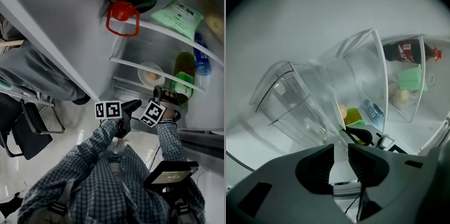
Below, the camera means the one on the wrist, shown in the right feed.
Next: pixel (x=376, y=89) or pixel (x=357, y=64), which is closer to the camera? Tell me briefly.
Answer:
Comparing pixel (x=376, y=89) with pixel (x=357, y=64), the nearer to the camera is pixel (x=357, y=64).
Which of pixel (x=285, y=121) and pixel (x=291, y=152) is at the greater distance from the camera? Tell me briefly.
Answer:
Of pixel (x=285, y=121) and pixel (x=291, y=152), the one farther from the camera is pixel (x=291, y=152).
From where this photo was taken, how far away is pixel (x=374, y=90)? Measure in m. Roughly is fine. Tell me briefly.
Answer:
Relative to the camera, pixel (x=374, y=90) sits at a depth of 0.42 m.
